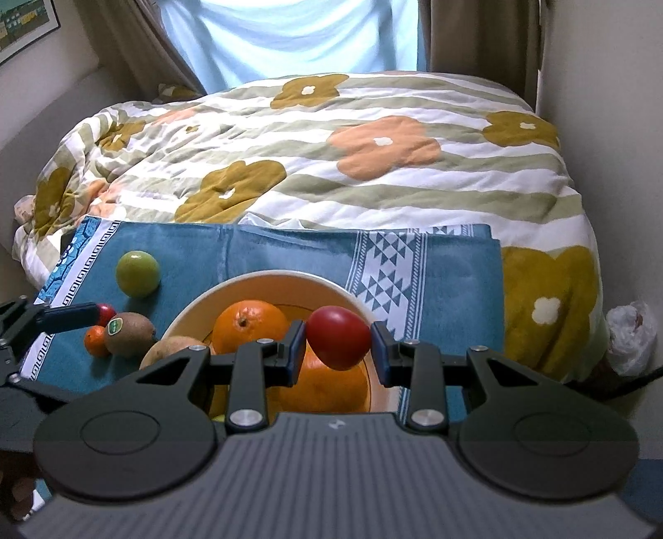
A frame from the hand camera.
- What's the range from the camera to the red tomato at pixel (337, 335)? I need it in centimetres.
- The red tomato at pixel (337, 335) sits about 12.7cm away.
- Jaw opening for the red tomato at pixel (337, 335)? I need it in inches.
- Best guess: 1.0in.
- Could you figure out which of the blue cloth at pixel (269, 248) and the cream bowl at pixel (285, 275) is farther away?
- The blue cloth lies farther out.
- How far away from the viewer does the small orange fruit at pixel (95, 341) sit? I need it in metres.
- I'd estimate 0.256m.
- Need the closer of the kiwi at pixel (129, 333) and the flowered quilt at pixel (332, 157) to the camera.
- Should be the kiwi.
